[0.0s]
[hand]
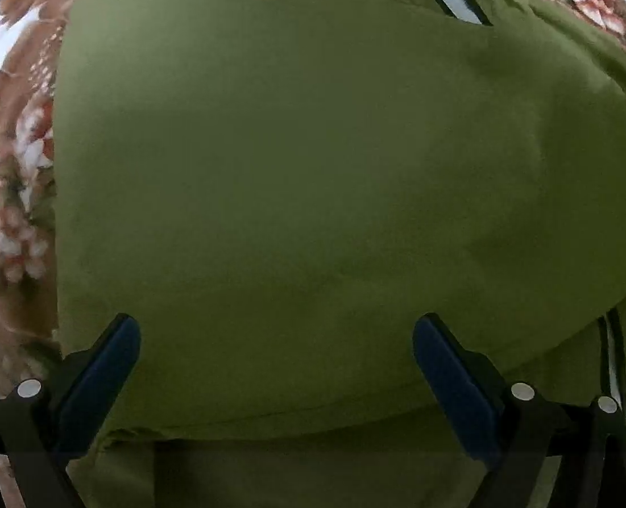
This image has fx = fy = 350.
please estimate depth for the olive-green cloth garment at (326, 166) 16.2 cm.
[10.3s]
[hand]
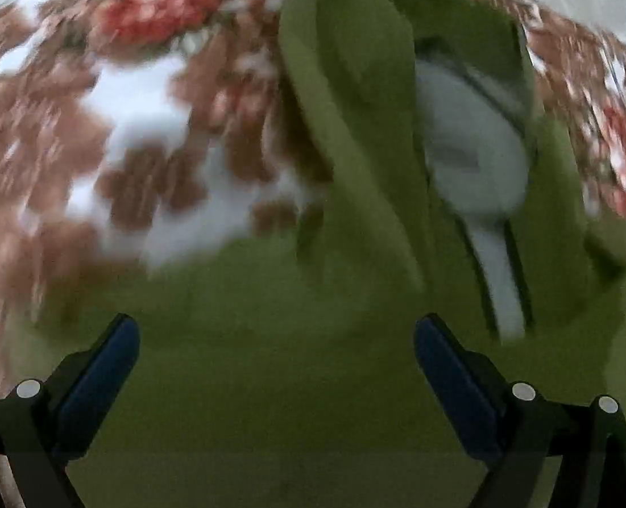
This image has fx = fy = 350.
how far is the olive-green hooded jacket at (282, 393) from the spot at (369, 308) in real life 6.9 cm.
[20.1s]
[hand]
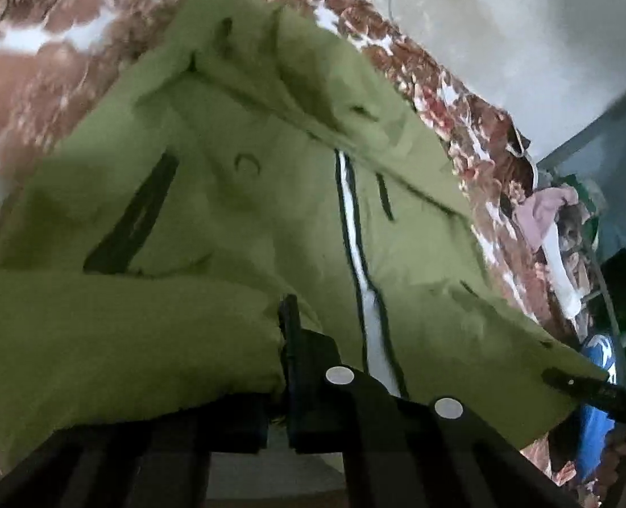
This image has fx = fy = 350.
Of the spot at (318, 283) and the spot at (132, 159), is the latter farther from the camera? No.
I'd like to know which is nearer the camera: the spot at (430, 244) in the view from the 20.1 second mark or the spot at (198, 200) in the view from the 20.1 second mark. The spot at (198, 200) in the view from the 20.1 second mark.
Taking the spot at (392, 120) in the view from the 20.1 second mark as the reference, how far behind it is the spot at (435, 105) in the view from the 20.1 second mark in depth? 33.1 cm.
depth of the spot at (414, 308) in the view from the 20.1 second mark 38.6 cm.
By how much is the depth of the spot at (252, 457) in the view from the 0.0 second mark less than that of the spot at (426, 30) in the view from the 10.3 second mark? 13.6 cm.
